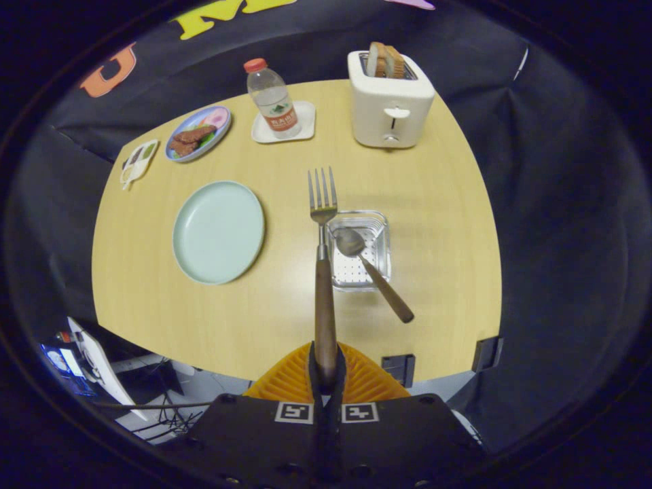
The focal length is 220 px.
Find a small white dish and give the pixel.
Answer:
[138,161]

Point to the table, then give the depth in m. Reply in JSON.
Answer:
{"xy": [446, 285], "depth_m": 0.308}

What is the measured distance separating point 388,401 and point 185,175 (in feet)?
1.842

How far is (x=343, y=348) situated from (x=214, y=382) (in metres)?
1.367

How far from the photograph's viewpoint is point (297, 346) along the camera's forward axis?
31.4 centimetres

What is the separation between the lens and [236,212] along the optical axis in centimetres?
36.5

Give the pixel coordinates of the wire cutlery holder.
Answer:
(353, 271)

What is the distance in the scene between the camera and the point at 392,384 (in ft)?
0.252

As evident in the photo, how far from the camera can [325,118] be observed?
1.271 ft

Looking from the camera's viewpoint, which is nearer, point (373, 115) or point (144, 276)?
point (373, 115)

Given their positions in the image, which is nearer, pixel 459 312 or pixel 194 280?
pixel 459 312

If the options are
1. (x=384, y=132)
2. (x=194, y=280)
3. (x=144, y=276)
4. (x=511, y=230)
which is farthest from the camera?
(x=511, y=230)

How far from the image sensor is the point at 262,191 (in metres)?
0.374

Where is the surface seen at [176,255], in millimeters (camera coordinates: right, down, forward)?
(-285, 23, 346)

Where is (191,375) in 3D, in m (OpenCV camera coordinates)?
(-0.865, 0.955, 0.932)

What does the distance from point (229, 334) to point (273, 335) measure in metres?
0.087

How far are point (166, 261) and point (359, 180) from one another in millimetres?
427

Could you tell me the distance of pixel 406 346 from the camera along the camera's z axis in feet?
0.971

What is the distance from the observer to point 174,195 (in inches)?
15.85

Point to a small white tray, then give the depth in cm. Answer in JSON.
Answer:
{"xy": [303, 125], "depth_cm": 38.4}

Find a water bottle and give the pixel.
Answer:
[270, 99]

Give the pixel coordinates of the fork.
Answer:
(324, 272)

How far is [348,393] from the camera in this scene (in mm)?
72
